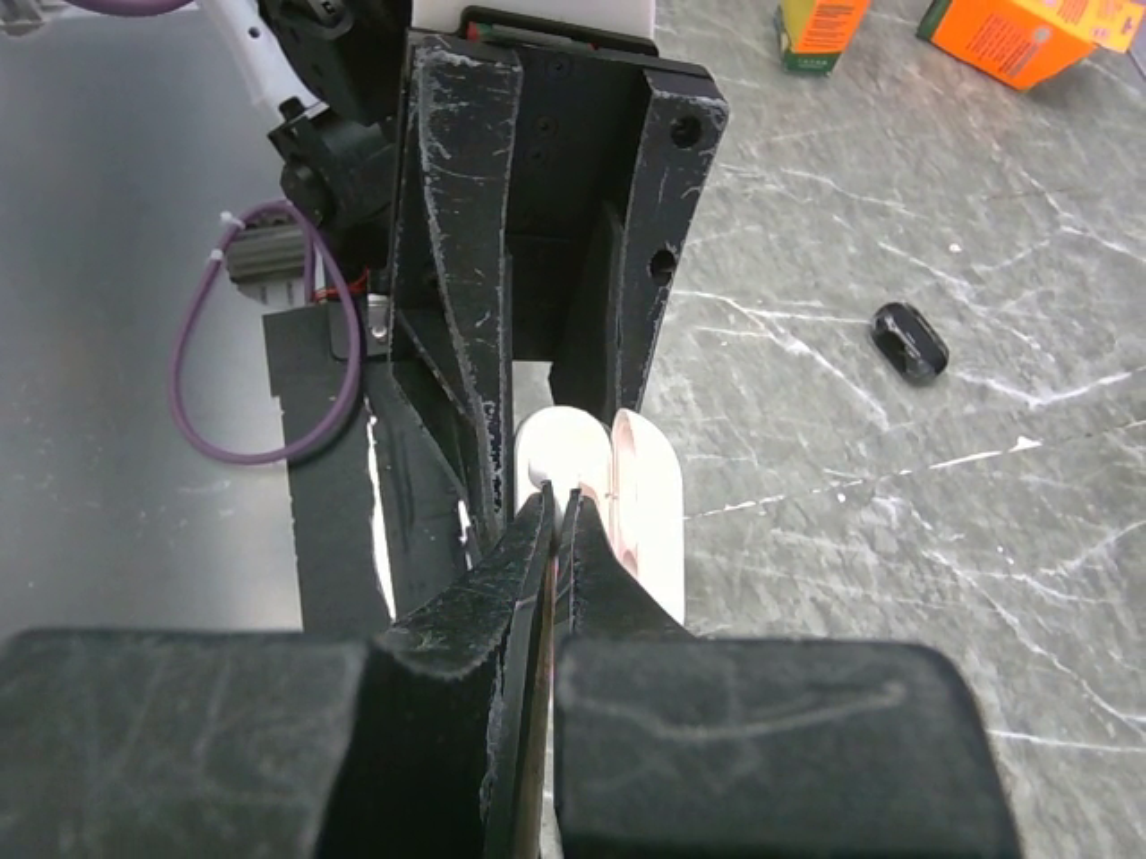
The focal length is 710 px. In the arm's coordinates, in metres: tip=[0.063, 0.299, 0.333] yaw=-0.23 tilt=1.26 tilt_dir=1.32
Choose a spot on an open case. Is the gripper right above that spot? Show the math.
Open case: at (618, 482)
Spot straight below the gripper: (538, 641)
Error right in the picture ~ 0.014 m
Error up in the picture ~ 0.011 m
Picture right, in the arm's axes = (cos(yaw), sin(yaw)) = (cos(-0.23), sin(-0.23)) = (0.974, -0.228)
Picture up, in the arm's axes = (-sin(yaw), cos(yaw)) = (0.228, 0.974)
Move = error right * picture right + error up * picture up = 0.014 * (0.974, -0.228) + 0.011 * (0.228, 0.974) = (0.016, 0.008) m
Target = tip + move = (0.063, 0.299) + (0.016, 0.008) = (0.079, 0.307) m
Length of the move = sqrt(0.016**2 + 0.008**2) = 0.018 m
Lined up (within 0.02 m)? 0.018 < 0.02, so yes
